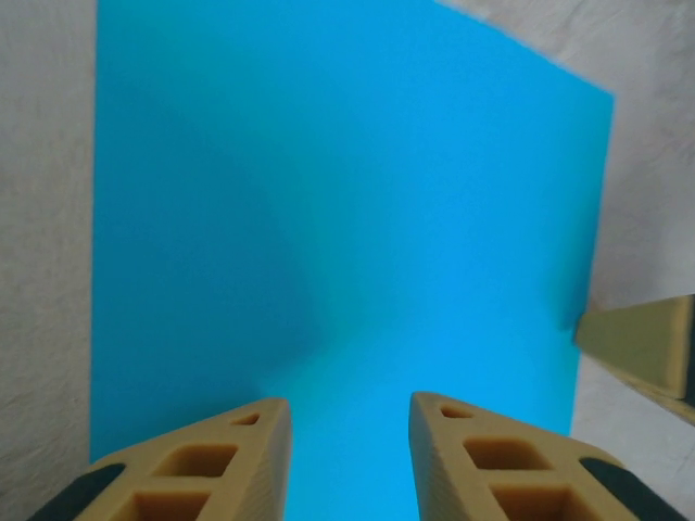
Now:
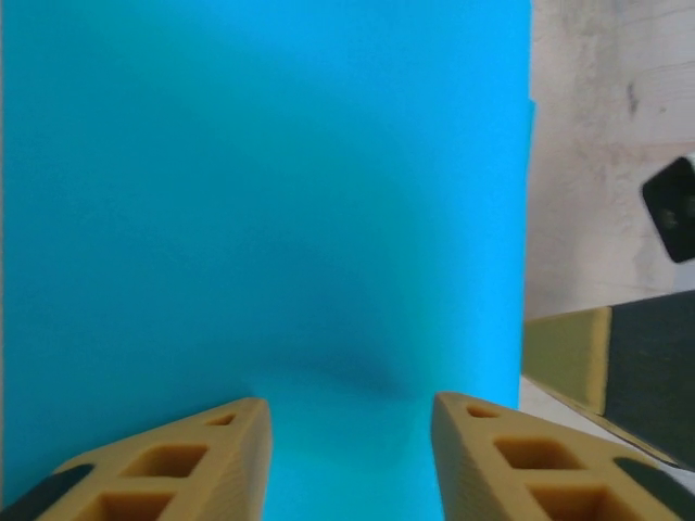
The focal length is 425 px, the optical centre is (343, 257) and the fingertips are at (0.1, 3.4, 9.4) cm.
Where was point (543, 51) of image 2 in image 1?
[618, 27]
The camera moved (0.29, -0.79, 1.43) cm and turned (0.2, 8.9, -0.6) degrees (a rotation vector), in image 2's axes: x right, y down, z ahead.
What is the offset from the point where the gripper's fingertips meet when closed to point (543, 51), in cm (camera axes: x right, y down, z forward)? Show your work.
In image 1: (618, 27)
Lens distortion: small
With the camera's turn undone = (618, 27) rotated by (-0.2, -8.9, 0.6) degrees = (534, 50)
Shift in x = 534 - 543 = -9 px, too small to triangulate
Depth by eye: about 18.1 cm
Right of the camera: about 8.7 cm
Down from the camera: about -8.9 cm
From the fingertips = (right, down, depth) - fingertips = (8.7, -8.9, 18.1) - (0.1, 3.4, 9.4) = (8.6, -12.3, 8.7) cm
Between the fingers? no
